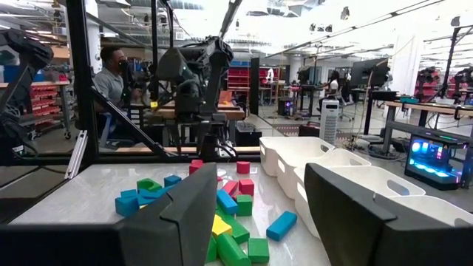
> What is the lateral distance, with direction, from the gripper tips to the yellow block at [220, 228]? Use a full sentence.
The side offset from the fingertips to the yellow block at [220, 228] works out to 3.6 cm to the left.
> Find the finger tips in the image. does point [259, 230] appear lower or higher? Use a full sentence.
In the image, point [259, 230] appears lower than the finger tips.
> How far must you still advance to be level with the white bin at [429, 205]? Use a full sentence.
Along the gripper's pointing direction, the white bin at [429, 205] lies ahead of the fingertips by 21.5 cm.
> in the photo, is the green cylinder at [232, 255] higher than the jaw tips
No.
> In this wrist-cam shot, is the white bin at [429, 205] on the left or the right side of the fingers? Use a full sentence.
In this image, the white bin at [429, 205] sits on the gripper's right.
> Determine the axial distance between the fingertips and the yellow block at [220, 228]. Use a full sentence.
Along the gripper's pointing direction, the yellow block at [220, 228] lies ahead of the fingertips by 20.4 cm.
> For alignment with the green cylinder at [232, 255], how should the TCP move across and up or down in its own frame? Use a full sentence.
To center the green cylinder at [232, 255] on the tool axis, the gripper moves 1.6 cm to the left and 21.4 cm down.
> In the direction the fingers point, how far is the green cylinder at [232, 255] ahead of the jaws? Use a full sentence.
The green cylinder at [232, 255] lies ahead of the gripper tips, along the gripper axis, by 14.9 cm.
